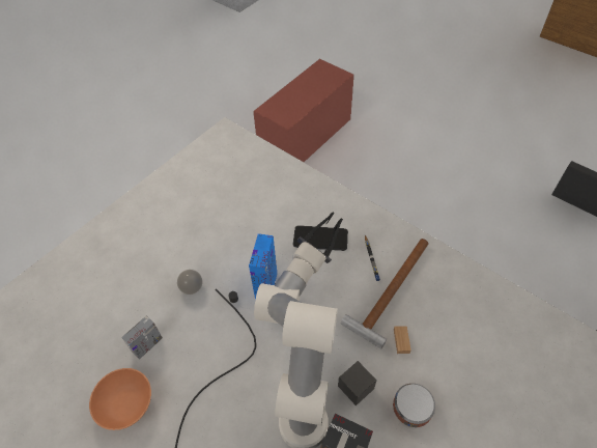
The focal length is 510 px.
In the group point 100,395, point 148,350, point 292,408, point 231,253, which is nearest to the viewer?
point 292,408

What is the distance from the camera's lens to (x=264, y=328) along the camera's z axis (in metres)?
1.230

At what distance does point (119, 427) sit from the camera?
106.9 cm

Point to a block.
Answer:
(357, 383)

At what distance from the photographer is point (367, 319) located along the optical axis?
47.67 inches

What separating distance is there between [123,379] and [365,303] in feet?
1.936

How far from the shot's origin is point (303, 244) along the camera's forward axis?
1153mm

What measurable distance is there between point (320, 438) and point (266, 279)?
1.171 feet

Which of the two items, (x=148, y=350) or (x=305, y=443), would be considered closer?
(x=305, y=443)

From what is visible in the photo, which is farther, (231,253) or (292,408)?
(231,253)

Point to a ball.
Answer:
(190, 281)

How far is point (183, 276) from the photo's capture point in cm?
125.0

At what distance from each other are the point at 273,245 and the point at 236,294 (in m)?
0.166

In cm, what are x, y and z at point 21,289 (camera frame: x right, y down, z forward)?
(-71.7, 17.1, 130.9)

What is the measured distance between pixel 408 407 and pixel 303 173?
0.730 meters

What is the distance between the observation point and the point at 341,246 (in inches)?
53.44

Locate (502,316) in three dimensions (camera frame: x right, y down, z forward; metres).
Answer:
(0.487, 0.222, 1.235)

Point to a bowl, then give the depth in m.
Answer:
(120, 398), 1.131 m

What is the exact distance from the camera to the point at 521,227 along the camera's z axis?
2433mm

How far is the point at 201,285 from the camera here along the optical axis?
1.272m
